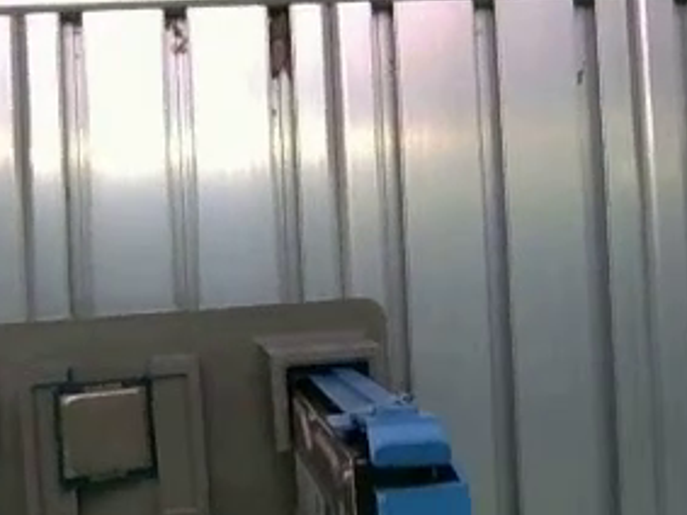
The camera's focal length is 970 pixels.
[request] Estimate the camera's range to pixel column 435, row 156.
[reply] about 14.9 inches
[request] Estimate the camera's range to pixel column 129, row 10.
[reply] about 14.2 inches
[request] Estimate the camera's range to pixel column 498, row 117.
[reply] about 15.2 inches
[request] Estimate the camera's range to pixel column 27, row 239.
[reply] about 14.0 inches
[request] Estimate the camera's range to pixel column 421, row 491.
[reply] about 8.3 inches
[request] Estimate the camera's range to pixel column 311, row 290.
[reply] about 14.6 inches
